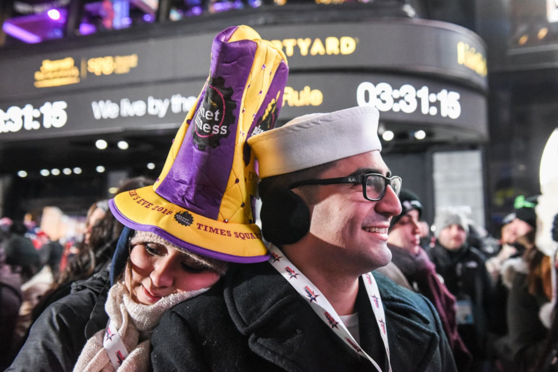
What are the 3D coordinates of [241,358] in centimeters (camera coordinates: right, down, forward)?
(-11, 51, 127)

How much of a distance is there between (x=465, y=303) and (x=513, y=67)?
211 inches

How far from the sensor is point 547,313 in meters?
2.74

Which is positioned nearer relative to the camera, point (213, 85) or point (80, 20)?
point (213, 85)

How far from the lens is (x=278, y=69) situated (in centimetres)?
156

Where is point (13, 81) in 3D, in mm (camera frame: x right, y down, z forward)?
(-3444, -1360, 5598)

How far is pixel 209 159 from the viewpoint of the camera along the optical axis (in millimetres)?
1337

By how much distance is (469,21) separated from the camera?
7.68 meters

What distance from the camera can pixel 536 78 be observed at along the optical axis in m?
7.33

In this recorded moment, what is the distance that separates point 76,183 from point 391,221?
6.89 m

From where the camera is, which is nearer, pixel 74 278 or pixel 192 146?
pixel 192 146

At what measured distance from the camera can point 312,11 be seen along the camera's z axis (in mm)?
4582

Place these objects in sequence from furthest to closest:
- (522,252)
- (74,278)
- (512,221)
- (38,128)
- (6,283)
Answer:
(38,128), (512,221), (522,252), (6,283), (74,278)

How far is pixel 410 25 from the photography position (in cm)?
452

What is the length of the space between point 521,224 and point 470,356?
1208 millimetres

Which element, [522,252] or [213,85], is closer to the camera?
[213,85]

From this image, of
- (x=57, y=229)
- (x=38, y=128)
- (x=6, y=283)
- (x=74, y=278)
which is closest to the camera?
(x=74, y=278)

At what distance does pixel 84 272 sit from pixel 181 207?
4.12 feet

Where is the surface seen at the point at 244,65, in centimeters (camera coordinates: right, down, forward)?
(-11, -37, 131)

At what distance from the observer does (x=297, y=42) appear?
14.6 feet

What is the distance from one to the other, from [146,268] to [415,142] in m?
5.27

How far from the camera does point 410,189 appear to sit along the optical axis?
22.1 ft

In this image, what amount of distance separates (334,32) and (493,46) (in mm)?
4487
